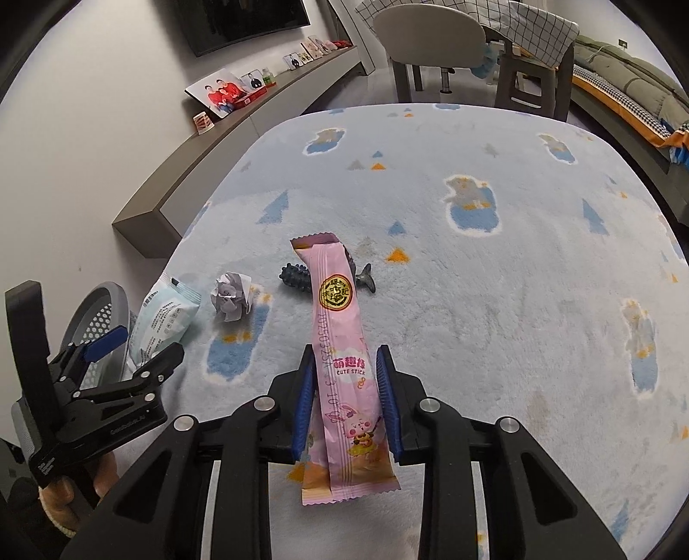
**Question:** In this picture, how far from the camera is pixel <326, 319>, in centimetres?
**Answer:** 10.8

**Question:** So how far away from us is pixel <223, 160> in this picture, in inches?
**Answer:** 28.5

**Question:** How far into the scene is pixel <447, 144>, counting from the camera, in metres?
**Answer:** 0.281

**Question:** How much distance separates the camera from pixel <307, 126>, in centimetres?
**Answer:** 39.2

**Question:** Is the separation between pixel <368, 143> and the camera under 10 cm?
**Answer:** No

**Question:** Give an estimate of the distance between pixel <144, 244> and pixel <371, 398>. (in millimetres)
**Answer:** 910

